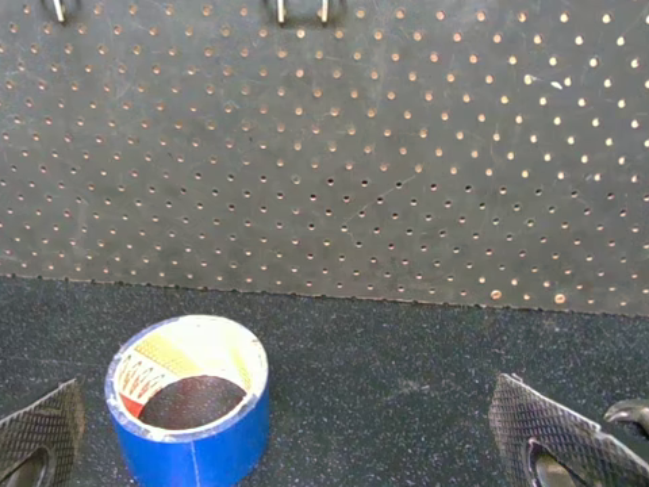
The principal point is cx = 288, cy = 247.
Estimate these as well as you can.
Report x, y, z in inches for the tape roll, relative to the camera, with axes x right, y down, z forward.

(-2.6, 3.7, 11.6)

